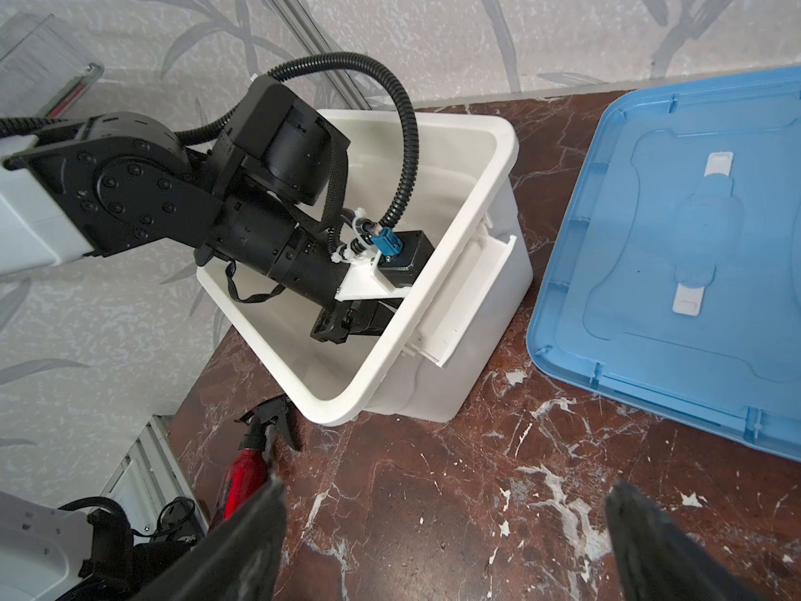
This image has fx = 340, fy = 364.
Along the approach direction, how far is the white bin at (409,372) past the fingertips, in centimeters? 14.1 centimeters
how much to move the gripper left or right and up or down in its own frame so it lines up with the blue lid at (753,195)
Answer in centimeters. 28.2 centimeters right, 3.2 centimeters up
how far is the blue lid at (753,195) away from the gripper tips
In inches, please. 14.8 inches
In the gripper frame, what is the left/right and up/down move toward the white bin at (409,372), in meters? 0.021 meters left, 0.069 meters down
